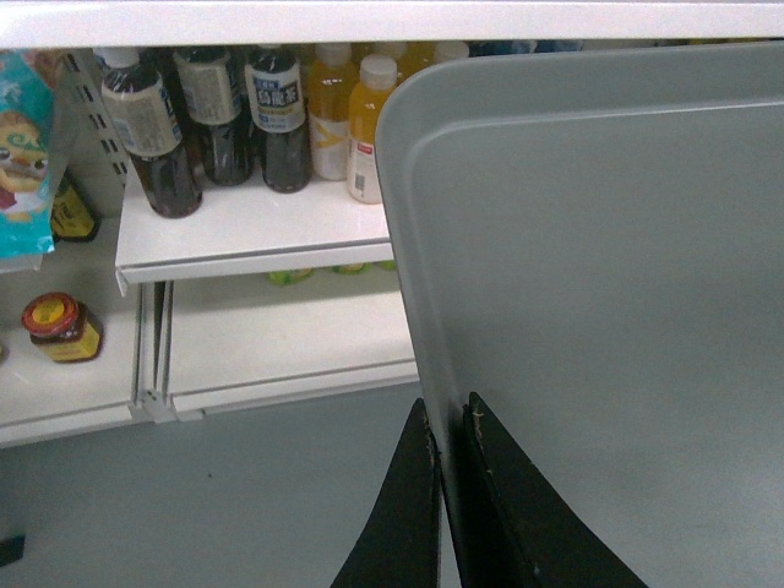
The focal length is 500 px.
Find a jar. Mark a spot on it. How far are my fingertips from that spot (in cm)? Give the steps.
Where the fingertips would meet: pixel (443, 416), depth ~ 10.0 cm
Jar: pixel (66, 331), depth ~ 71.6 cm
Forward = object depth - fingertip depth = 71.6 - 10.0 = 61.6 cm
Right of the fingertips ~ -49.2 cm
Down from the fingertips ~ 1.7 cm
Total distance = sqrt(forward**2 + right**2 + down**2) = sqrt(61.6**2 + (-49.2)**2 + 1.7**2) = 78.9 cm
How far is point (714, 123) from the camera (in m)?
0.157
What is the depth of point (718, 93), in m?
0.159
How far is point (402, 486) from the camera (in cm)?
7.2
